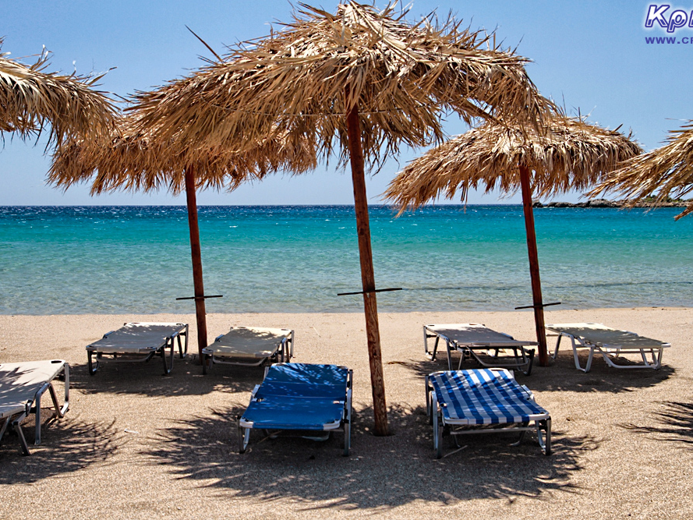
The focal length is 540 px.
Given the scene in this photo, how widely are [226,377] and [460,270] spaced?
12949 millimetres

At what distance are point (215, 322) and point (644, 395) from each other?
20.3ft

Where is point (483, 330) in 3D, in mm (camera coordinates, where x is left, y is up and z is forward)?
(-1544, -798, 6014)

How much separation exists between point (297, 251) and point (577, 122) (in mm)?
19765

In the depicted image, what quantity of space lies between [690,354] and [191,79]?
589 centimetres

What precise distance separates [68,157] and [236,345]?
2717 mm

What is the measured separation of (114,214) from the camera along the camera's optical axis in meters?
73.7

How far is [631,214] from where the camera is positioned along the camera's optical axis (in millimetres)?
74596

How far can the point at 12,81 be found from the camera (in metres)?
3.48

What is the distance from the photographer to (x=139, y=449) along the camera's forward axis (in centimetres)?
353

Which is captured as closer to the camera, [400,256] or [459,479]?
[459,479]

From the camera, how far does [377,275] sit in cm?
1691

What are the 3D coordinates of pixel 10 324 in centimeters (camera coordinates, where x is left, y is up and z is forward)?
(502, -97, 814)

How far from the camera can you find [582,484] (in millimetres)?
2974

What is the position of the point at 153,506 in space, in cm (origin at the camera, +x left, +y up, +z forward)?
(98, -125, 274)

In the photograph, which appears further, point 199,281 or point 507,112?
point 199,281

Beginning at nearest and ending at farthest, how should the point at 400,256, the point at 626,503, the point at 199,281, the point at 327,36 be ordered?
the point at 626,503
the point at 327,36
the point at 199,281
the point at 400,256

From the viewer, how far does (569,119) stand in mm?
5708

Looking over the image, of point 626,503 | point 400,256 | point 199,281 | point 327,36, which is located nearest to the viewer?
point 626,503

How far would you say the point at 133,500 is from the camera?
2.80 meters

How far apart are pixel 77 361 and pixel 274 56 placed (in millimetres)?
4406

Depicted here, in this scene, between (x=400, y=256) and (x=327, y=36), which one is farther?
(x=400, y=256)

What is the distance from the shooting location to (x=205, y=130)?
3.65 m
